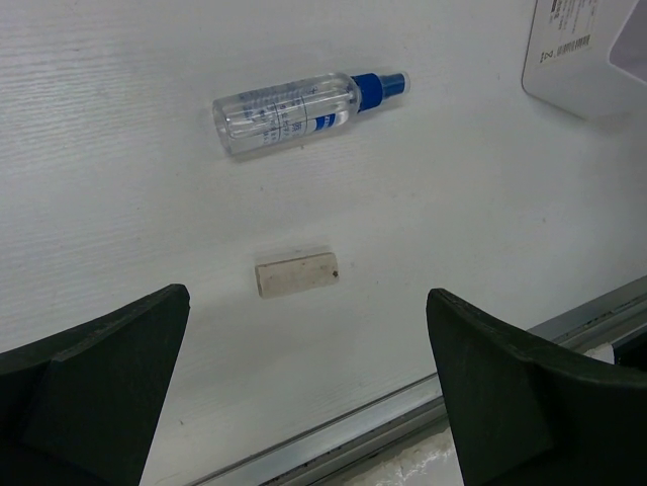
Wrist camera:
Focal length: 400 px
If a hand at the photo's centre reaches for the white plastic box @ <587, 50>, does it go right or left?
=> right
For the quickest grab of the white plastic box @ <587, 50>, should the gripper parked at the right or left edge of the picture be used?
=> right
